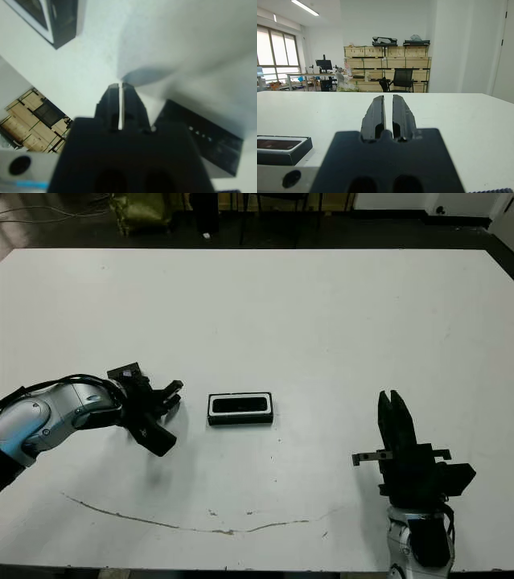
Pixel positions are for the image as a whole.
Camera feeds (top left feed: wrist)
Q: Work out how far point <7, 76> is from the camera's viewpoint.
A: about 193.2 cm
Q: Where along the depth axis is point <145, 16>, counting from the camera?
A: about 7.0 cm
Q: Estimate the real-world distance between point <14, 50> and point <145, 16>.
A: about 38.1 cm
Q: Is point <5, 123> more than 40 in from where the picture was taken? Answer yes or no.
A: yes
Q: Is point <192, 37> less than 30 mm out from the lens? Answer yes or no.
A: no
